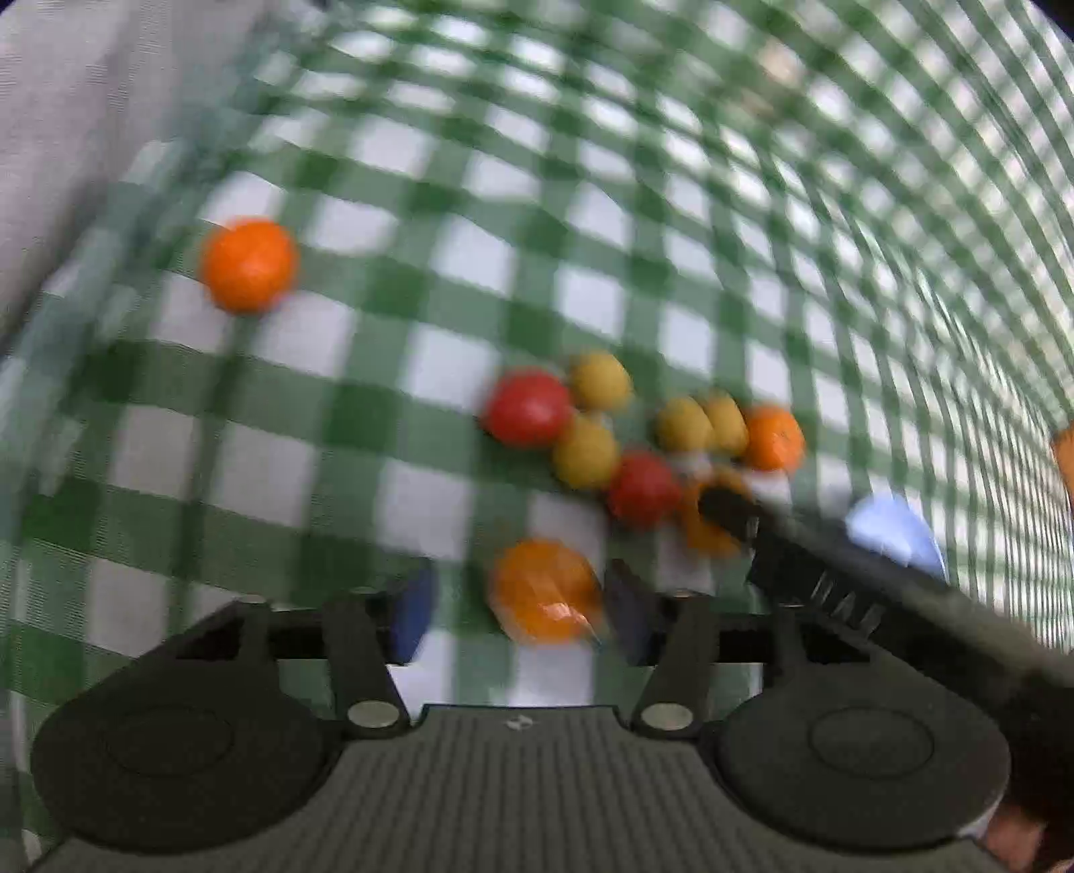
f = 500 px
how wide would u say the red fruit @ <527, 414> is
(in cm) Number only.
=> 3.0
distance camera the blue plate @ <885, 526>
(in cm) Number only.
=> 26.3
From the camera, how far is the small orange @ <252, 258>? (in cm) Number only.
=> 15.5
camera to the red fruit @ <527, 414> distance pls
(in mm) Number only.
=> 185
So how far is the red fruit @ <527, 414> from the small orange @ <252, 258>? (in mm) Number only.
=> 121
